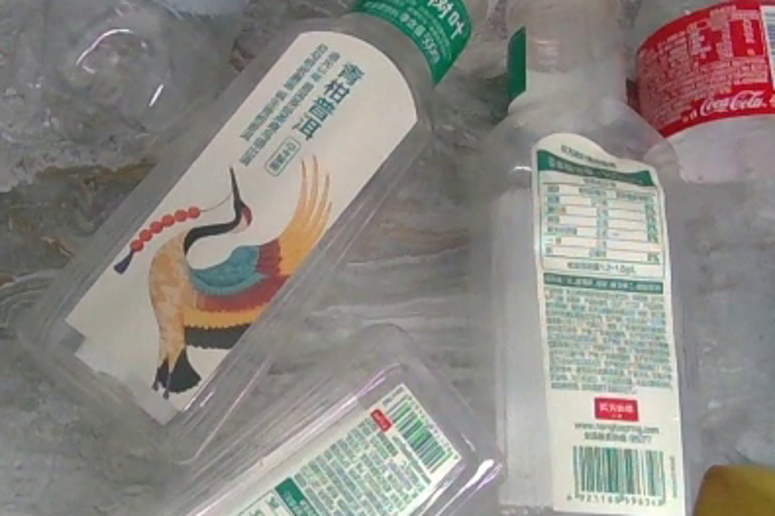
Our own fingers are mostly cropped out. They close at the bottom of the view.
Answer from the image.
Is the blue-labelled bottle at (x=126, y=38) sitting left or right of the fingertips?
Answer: left
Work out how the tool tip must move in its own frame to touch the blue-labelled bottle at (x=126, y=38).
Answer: 0.052 m left; 0.024 m up; 0.155 m forward
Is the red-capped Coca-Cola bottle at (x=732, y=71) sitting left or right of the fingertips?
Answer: right
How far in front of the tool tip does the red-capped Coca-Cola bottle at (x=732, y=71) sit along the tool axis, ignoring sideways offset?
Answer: 0.194 m
